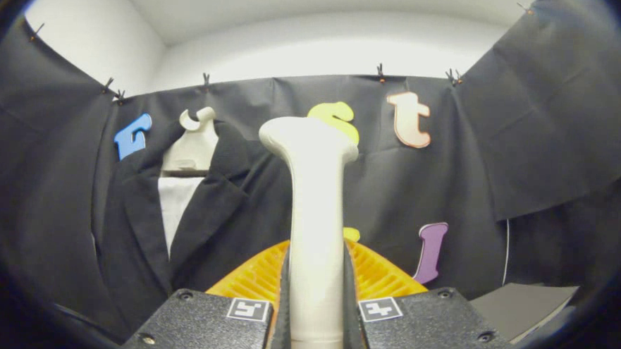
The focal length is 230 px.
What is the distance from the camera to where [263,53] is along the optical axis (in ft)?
2.343

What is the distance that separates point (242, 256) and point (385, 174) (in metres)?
0.256

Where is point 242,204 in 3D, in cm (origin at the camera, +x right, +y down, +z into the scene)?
(-3.9, 2.0, 12.7)

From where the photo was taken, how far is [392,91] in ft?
1.212

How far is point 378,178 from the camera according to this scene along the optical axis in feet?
1.044

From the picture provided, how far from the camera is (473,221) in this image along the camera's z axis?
0.304m

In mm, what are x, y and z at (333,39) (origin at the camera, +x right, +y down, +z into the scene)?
(81, -563, 703)

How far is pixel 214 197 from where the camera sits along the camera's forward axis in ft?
0.409

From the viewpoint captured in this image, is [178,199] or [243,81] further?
[243,81]

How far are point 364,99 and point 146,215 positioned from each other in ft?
1.191

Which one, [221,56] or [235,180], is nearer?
[235,180]

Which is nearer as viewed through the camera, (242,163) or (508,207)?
(242,163)

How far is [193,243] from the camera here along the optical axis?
10.8 cm

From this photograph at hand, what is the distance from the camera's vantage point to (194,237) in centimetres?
11.0

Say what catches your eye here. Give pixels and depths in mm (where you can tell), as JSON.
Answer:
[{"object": "orange ribbed tray", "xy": [380, 276]}, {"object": "cream-white plastic garment steamer", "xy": [314, 223]}, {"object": "pale hanger", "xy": [192, 149]}, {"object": "grey tabletop", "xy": [521, 309]}, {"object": "white shirt", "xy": [173, 209], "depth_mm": 127}]

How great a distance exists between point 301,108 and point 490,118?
0.332m

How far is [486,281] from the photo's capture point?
10.76 inches

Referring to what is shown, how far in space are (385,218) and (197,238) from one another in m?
0.254
